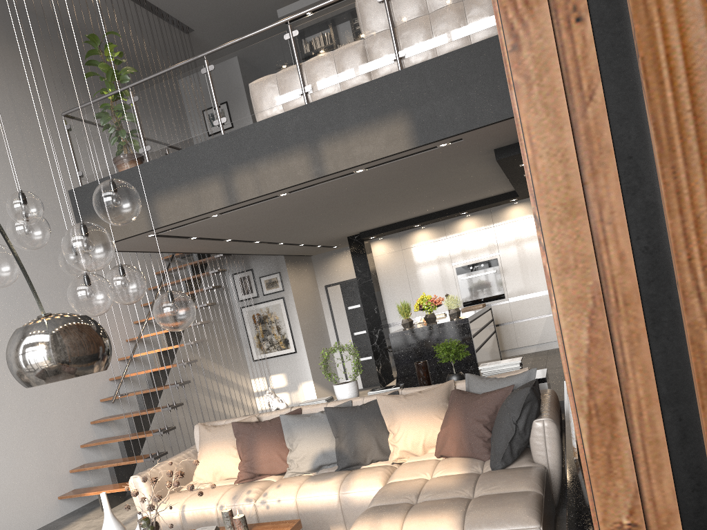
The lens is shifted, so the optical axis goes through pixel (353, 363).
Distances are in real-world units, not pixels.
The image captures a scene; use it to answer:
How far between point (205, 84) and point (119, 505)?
4.34 m

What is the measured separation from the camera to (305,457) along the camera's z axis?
455cm

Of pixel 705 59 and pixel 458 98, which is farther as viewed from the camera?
pixel 458 98

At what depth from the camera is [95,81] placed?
27.5 ft

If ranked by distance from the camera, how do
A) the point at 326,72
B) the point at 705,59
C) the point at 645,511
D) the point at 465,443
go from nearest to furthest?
the point at 705,59 → the point at 645,511 → the point at 465,443 → the point at 326,72

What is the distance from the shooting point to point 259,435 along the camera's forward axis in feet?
15.6

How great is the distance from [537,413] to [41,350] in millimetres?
2769

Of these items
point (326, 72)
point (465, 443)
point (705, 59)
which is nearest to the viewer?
point (705, 59)

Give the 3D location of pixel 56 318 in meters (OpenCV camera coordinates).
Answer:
(-0.95, -0.14, 1.93)

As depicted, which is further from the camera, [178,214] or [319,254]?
[319,254]

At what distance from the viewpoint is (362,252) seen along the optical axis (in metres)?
9.60

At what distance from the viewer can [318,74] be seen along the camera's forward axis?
5.02m

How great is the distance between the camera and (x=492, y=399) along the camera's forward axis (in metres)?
3.98

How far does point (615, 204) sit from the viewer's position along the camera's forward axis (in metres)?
0.57

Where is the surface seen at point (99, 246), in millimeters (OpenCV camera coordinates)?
(-1195, -548, 2837)

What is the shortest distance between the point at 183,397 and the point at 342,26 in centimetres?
573

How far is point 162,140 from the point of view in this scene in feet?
18.3

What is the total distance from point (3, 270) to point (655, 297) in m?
3.27

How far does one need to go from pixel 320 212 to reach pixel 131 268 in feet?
11.8

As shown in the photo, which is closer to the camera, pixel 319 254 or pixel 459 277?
pixel 459 277

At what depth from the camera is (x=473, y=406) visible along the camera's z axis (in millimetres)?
4016

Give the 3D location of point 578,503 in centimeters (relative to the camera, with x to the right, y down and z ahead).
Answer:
(99, 62, 267)

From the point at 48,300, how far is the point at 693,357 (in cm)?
747
